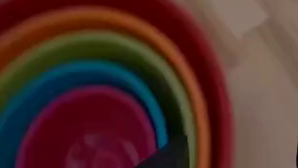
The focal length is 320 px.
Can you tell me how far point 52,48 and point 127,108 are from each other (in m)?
0.081

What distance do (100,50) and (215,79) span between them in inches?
4.57

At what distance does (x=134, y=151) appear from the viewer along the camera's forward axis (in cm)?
27.1

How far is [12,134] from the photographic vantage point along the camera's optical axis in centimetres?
29.9

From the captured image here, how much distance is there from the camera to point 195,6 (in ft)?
1.142

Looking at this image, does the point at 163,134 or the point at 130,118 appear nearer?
the point at 163,134

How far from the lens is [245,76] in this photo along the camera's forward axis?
297mm

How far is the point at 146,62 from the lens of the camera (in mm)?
249

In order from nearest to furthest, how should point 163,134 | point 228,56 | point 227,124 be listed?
1. point 227,124
2. point 163,134
3. point 228,56

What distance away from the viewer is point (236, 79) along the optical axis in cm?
30.0

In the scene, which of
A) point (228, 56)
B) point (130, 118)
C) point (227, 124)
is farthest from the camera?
point (228, 56)

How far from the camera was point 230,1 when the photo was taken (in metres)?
0.332

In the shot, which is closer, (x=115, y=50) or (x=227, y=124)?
(x=227, y=124)

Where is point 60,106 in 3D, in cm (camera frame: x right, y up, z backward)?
(-7.5, -2.0, -29.7)

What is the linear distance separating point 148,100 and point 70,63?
0.081 m

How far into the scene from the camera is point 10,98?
0.985ft

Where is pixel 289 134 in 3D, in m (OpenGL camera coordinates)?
(0.124, -0.045, -0.262)

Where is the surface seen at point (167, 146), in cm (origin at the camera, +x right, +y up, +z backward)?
(0.6, -1.8, -9.4)

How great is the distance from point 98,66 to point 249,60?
0.141 metres

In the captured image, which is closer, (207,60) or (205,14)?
(207,60)

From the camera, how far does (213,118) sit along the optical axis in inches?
7.83

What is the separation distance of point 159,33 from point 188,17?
0.091ft

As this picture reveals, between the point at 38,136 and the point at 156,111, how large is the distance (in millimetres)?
114
